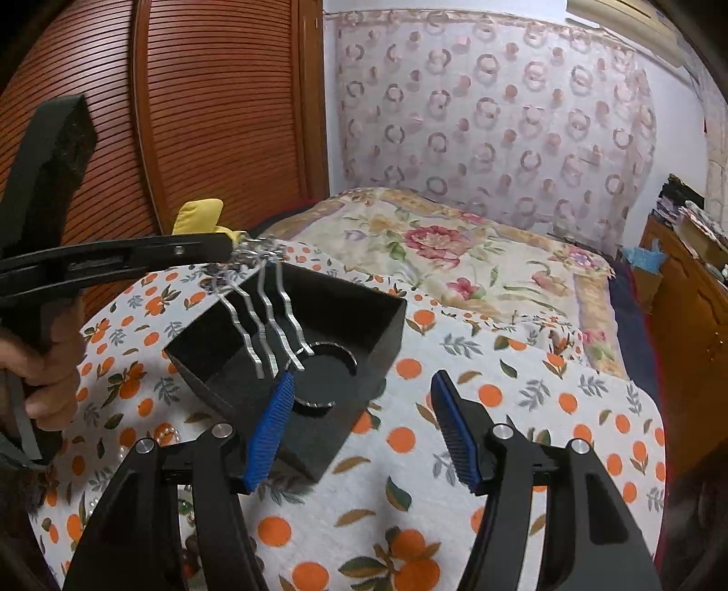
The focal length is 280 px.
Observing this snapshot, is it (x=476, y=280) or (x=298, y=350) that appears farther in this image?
(x=476, y=280)

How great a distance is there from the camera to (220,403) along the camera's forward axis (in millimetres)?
141

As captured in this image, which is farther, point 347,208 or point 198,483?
point 347,208

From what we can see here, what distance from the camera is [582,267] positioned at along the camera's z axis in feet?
2.822

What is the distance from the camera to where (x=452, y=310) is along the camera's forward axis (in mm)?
683

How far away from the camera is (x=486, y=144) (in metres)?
1.484

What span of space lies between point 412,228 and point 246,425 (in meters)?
1.106

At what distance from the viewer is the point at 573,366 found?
8.08 inches

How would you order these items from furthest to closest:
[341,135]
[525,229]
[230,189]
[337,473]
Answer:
[341,135] → [525,229] → [230,189] → [337,473]

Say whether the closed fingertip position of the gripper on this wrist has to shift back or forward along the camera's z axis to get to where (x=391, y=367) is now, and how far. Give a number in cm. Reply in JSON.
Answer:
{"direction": "forward", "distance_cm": 9.0}

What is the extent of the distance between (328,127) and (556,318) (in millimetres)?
2014

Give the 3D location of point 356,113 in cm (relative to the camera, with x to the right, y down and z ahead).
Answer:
(-4.7, -146.4, 175.2)

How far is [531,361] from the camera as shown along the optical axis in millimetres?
216

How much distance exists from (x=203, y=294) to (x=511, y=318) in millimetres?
684

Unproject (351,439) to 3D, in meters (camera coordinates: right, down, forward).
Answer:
(-0.007, 0.089, 0.174)

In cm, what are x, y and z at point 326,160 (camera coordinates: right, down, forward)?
(-27.5, -114.2, 195.6)

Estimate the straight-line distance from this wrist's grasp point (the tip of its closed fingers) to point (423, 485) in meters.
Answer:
0.085

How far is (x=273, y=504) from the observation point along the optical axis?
0.135 metres

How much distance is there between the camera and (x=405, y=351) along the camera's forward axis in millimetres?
234

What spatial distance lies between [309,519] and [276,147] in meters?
1.215

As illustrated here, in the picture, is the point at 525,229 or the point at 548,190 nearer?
the point at 548,190

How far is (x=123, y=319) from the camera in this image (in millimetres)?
266

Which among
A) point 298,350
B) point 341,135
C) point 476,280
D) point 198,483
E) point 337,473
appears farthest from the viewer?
point 341,135

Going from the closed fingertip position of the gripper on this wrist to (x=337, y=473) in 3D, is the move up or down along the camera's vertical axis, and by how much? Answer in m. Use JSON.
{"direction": "down", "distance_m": 0.069}

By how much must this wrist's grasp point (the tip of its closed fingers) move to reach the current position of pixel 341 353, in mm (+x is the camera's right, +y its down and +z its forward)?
(-17, 1, 94)

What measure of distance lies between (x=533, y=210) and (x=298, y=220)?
61.29 inches

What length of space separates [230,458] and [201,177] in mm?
970
